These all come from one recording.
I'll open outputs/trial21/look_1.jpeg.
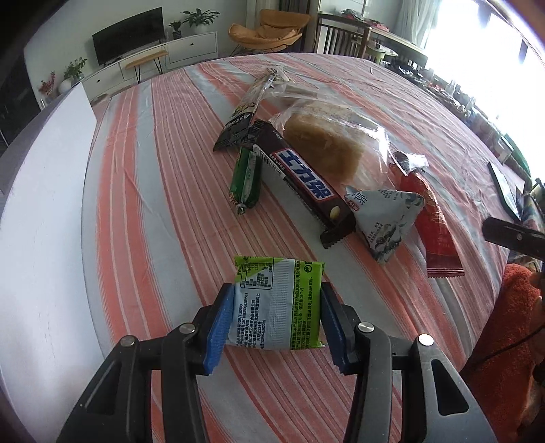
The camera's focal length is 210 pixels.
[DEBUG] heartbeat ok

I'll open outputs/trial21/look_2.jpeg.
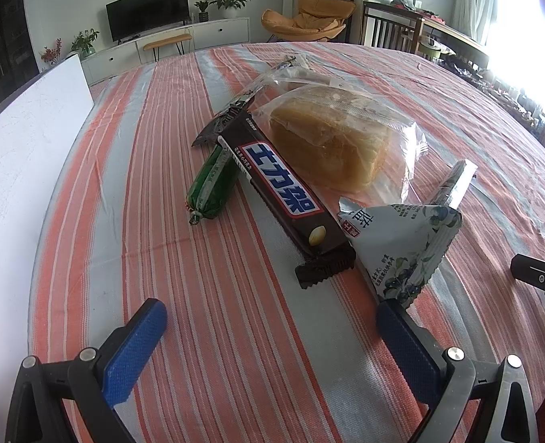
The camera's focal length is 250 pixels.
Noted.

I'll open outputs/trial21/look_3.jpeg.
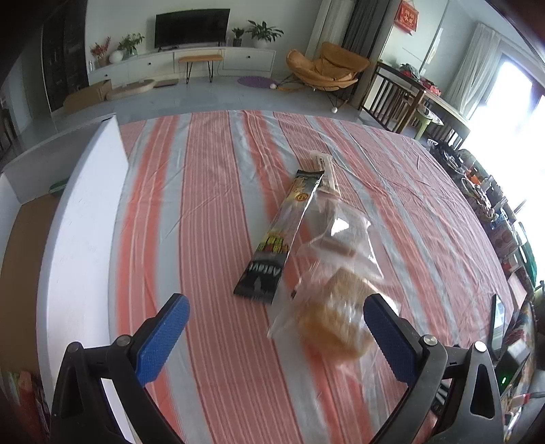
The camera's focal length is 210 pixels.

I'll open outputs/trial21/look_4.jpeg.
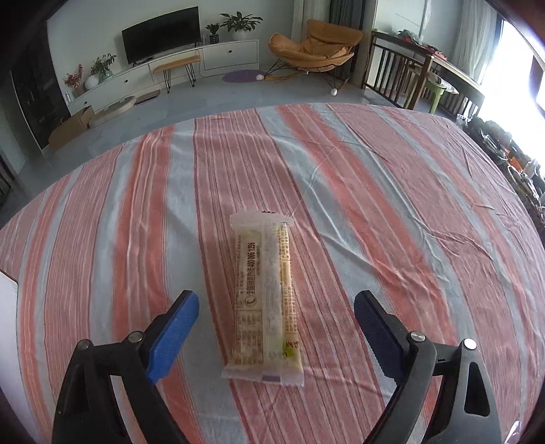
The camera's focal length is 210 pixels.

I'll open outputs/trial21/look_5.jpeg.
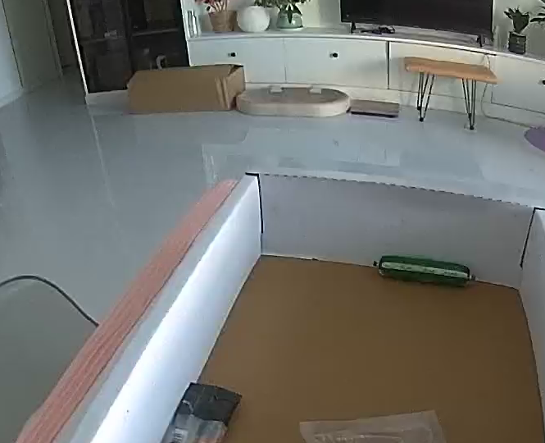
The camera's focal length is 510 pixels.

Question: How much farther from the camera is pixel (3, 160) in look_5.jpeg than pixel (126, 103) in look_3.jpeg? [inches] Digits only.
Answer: 52.4

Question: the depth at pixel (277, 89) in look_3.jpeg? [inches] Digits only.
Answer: 70.8

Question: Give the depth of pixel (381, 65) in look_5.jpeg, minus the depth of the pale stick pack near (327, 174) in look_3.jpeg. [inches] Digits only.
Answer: 95.1

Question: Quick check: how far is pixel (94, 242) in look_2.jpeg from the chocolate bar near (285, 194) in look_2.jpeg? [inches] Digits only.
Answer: 5.1

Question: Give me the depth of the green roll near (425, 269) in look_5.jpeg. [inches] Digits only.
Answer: 19.3

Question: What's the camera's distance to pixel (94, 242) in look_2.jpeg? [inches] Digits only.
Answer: 5.3

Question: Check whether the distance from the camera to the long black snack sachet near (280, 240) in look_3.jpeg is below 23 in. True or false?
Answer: true

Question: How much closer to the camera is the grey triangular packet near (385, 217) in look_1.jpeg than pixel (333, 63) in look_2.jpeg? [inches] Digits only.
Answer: 9.1

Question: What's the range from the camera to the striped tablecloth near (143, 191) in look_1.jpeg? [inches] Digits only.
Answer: 6.7

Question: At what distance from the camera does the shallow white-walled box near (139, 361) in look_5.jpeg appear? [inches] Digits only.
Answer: 11.5

